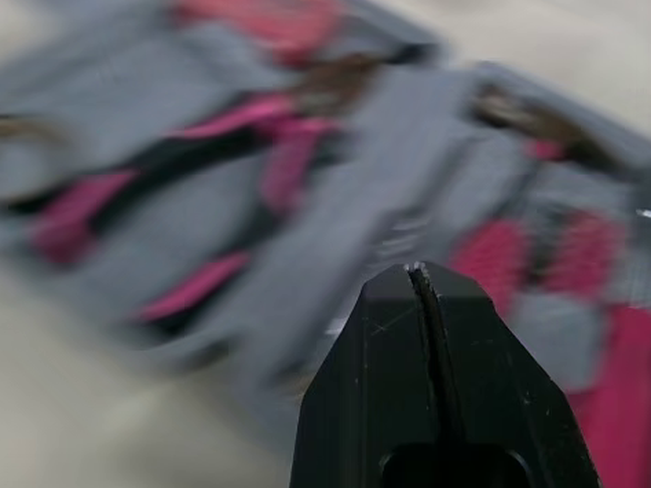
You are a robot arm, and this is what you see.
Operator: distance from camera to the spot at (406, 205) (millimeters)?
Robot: Roughly 195 mm.
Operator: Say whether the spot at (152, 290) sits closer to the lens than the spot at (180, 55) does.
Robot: Yes.
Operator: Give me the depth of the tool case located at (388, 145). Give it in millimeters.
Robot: Roughly 209 mm.
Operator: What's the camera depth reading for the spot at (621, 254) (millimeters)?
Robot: Roughly 197 mm.
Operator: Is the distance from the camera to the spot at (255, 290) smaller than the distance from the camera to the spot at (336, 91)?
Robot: Yes.
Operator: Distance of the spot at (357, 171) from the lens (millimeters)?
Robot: Roughly 196 mm.
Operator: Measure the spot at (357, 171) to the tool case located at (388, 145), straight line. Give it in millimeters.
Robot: Roughly 22 mm.
